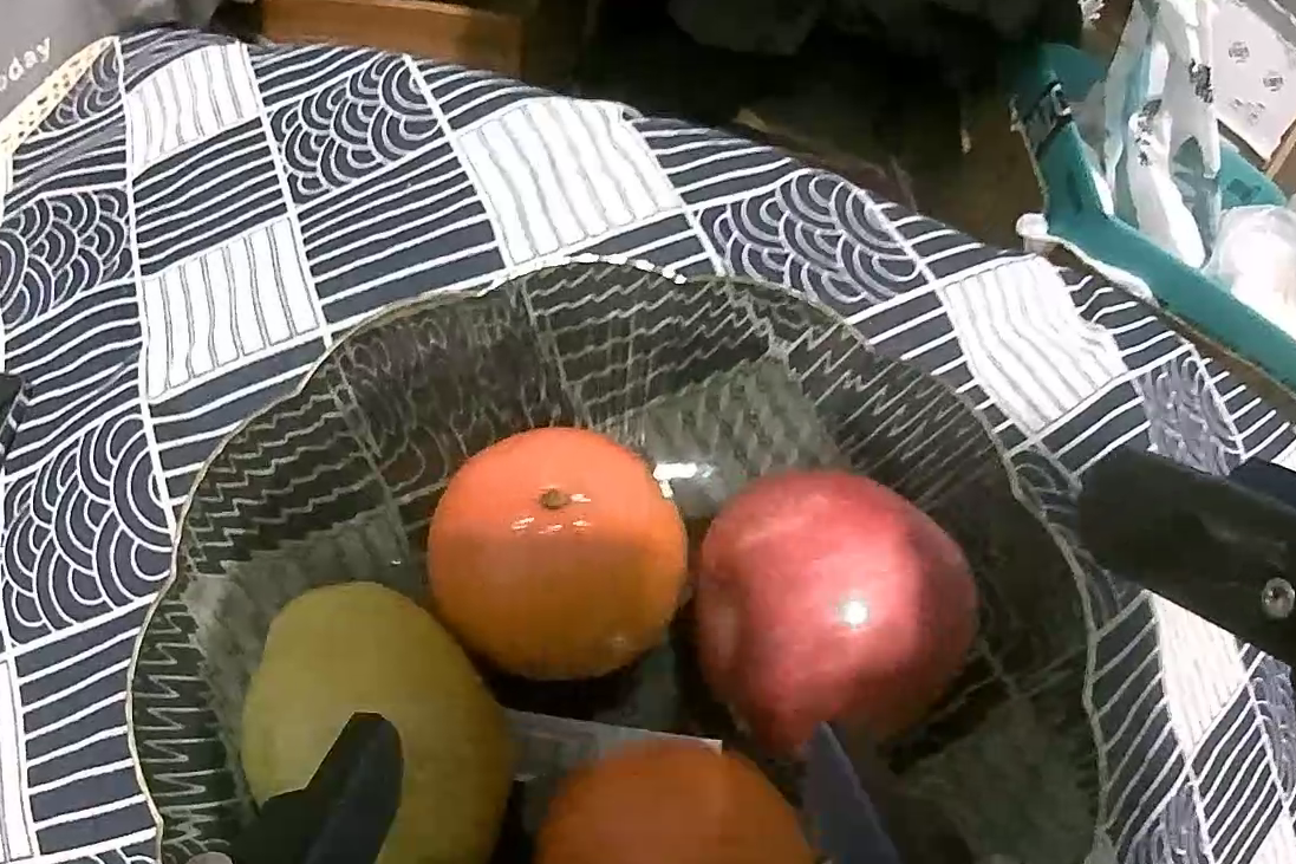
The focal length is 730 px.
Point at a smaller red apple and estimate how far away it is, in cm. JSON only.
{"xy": [838, 604], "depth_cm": 14.6}
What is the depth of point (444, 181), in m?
0.26
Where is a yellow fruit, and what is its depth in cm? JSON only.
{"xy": [358, 647], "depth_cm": 15.3}
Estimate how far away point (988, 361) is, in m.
0.25
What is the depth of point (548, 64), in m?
0.65
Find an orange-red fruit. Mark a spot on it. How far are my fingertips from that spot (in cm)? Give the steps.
Where the fingertips would meet: pixel (598, 723), depth: about 13.1 cm
Orange-red fruit: pixel (555, 540), depth: about 16.7 cm
Ahead = object depth - fingertip depth = 16.7 - 13.1 = 3.6 cm
Right of the fingertips: about -1.0 cm
Down from the fingertips: about -3.3 cm
Total distance = sqrt(ahead^2 + right^2 + down^2) = sqrt(3.6^2 + (-1.0)^2 + (-3.3)^2) = 5.0 cm
